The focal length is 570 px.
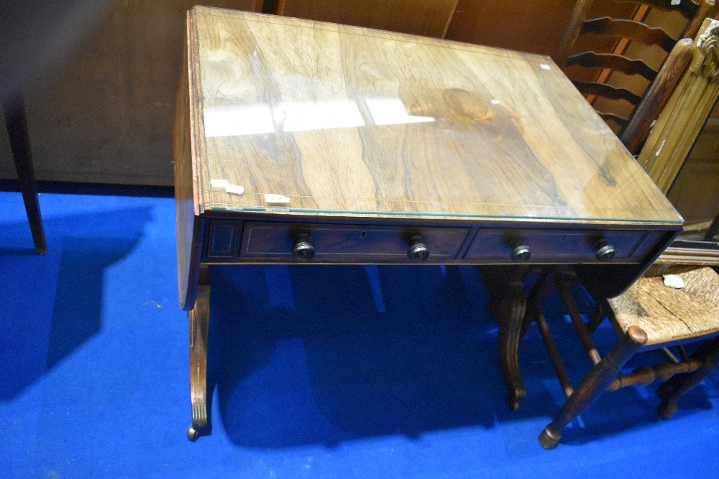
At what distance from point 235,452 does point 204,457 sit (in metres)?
0.09

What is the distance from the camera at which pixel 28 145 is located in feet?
5.80

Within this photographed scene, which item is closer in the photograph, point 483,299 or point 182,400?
point 182,400

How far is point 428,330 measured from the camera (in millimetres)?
2215

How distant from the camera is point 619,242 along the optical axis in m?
1.55

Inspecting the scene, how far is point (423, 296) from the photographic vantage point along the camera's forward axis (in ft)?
7.70

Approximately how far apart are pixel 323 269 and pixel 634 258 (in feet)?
3.80

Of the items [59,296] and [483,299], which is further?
[483,299]

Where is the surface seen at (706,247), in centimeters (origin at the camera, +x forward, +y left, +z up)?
(212, -128, -3)

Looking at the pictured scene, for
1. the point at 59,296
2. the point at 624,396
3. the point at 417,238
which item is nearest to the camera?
the point at 417,238

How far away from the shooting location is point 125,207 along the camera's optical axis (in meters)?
2.25

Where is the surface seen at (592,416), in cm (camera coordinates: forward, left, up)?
(214, -87, -66)

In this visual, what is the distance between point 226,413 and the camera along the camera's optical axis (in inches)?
69.6

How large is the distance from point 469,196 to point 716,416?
5.46 ft

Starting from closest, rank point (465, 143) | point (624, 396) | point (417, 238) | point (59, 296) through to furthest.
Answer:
point (417, 238) < point (465, 143) < point (59, 296) < point (624, 396)

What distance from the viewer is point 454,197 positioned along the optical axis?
137cm

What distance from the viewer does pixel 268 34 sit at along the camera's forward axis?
5.59 ft

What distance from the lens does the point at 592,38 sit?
258 cm

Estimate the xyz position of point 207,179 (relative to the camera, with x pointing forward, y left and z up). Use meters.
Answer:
(1.17, 0.31, 0.12)

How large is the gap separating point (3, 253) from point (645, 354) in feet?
8.26

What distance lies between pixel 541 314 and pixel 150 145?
1637 millimetres

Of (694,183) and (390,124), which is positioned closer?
(390,124)

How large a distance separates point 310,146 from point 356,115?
0.22 metres
